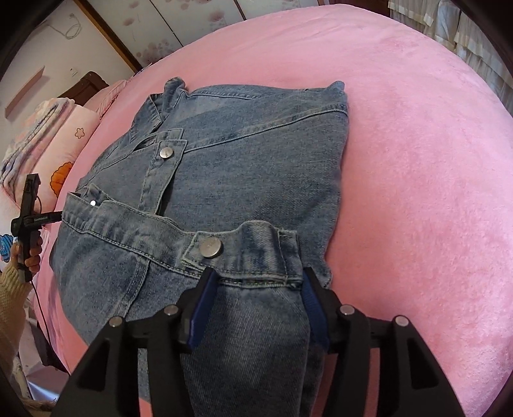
the blue denim jacket compared to the metal button, nearer: the metal button
the pink bed cover depth value: 11.2cm
grip width for the metal button: 1.7cm
